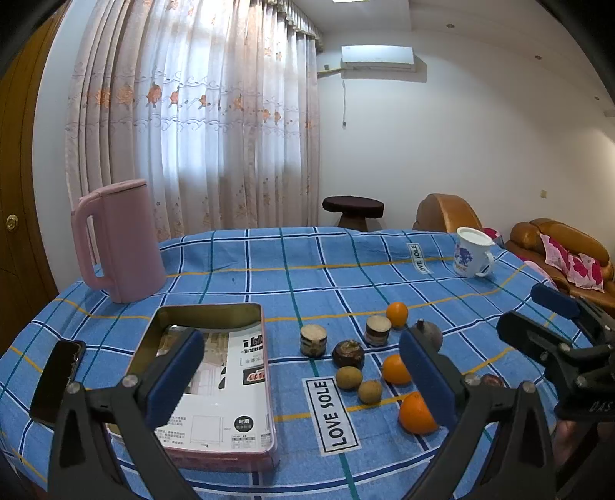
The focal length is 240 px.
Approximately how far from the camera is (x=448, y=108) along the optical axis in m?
1.746

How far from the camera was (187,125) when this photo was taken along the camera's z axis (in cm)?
101.1

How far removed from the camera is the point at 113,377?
0.200 m

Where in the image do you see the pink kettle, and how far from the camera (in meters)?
[118,240], 0.318 meters

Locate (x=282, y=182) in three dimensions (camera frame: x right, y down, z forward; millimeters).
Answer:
(-164, -738, 2055)

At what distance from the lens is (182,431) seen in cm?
16.4

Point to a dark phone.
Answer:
(57, 378)

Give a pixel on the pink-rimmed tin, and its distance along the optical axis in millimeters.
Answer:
[215, 389], 221 millimeters

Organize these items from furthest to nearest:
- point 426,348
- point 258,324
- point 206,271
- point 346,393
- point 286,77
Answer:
point 286,77, point 206,271, point 258,324, point 346,393, point 426,348

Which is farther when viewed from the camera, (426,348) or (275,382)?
(275,382)

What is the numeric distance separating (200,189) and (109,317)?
1.056 meters

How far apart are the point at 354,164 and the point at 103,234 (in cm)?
257.6

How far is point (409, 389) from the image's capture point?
0.219 m

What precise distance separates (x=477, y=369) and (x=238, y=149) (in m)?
1.548

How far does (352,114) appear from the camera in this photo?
2211 mm

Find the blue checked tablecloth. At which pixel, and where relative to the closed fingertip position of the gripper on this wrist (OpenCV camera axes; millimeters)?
(307, 269), offset (15, -22, 352)

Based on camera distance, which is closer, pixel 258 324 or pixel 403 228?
pixel 258 324

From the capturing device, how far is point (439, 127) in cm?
189.3

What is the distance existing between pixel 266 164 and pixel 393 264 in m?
1.500

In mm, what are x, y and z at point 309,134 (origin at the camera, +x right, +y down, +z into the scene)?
(99, -1362, 2219)

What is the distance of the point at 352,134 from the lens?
231.5 centimetres
